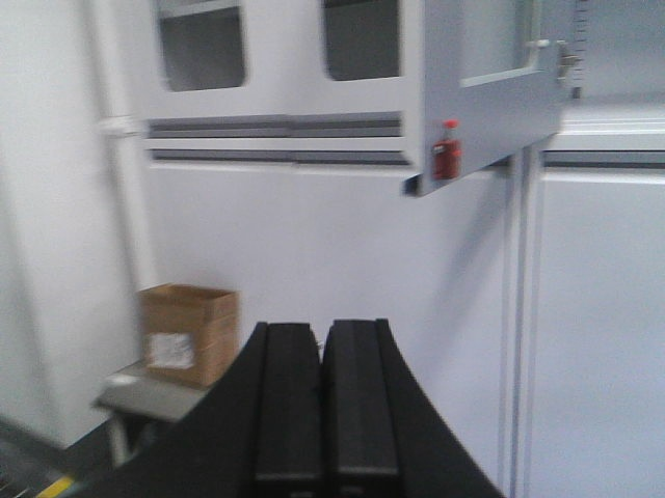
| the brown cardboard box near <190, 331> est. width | 21 centimetres. |
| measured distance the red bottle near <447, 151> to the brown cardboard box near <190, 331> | 83 centimetres. |
